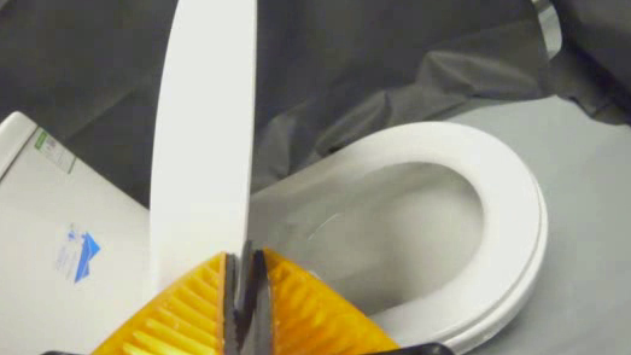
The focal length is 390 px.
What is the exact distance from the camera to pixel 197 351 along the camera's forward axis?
0.292 feet

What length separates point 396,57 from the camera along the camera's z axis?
40.55 inches

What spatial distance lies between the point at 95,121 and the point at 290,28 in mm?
596

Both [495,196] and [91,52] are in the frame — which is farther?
[91,52]

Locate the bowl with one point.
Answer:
(386, 242)

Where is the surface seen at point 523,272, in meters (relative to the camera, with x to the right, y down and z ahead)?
(0.194, 0.110, 0.312)

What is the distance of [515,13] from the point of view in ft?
2.998

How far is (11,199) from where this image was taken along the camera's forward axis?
13.51 inches

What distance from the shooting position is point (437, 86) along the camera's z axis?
1.089 m

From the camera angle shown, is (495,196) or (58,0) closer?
(495,196)

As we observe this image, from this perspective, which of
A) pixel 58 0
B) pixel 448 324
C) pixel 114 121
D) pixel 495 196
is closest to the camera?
pixel 448 324

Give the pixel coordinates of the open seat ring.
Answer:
(495, 230)

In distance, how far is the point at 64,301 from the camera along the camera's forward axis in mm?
349

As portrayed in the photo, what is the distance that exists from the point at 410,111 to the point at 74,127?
0.967m

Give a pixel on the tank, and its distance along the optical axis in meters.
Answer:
(12,242), 0.320 meters

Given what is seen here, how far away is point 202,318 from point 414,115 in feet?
3.598

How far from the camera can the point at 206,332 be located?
9.8 centimetres

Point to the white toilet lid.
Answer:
[203, 121]

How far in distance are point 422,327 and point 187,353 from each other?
0.283m

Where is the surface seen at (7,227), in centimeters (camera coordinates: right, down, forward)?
(-32.1, 8.4, 32.2)

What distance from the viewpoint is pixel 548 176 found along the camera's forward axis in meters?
0.713
